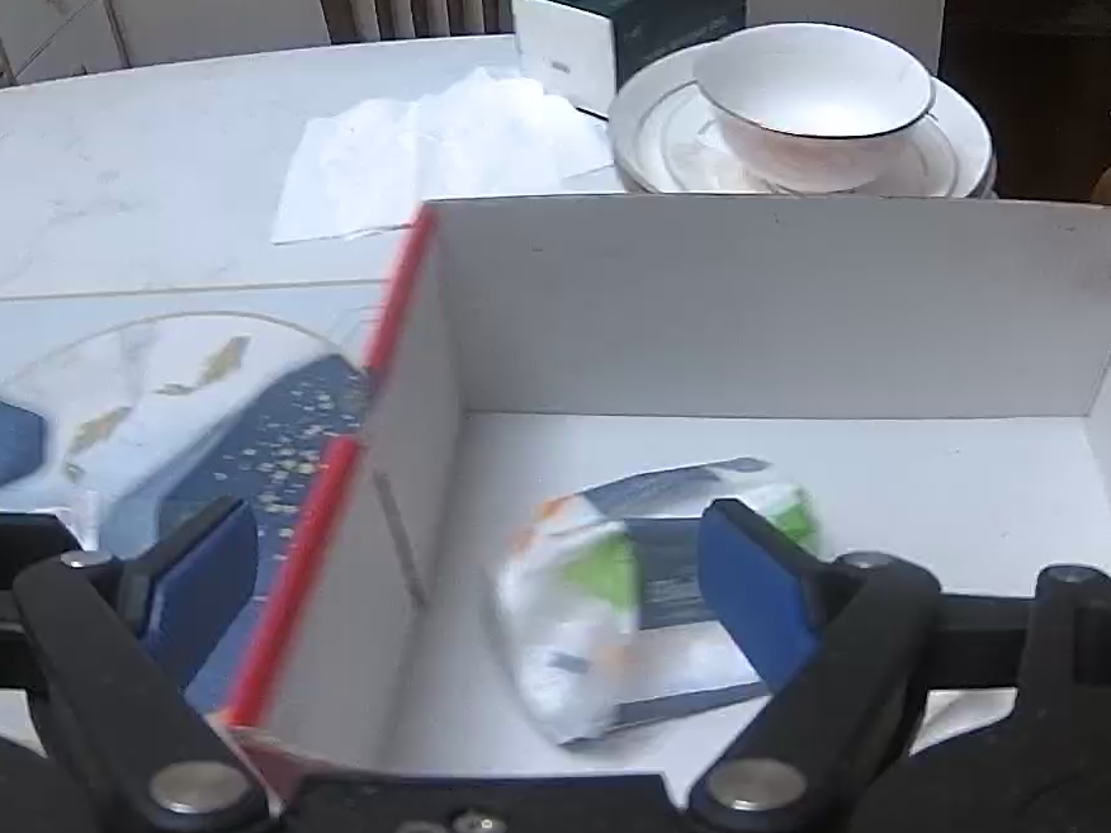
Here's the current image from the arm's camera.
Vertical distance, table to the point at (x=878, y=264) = 8 centimeters
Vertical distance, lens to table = 29 centimeters
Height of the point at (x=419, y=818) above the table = 23 centimeters
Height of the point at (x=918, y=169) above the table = 4 centimeters
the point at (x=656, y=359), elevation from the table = 3 centimeters
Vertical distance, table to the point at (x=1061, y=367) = 3 centimeters
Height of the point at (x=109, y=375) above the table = 0 centimeters
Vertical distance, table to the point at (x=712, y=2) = 5 centimeters
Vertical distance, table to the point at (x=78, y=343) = 0 centimeters
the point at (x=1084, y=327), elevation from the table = 5 centimeters
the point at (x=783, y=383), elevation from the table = 2 centimeters
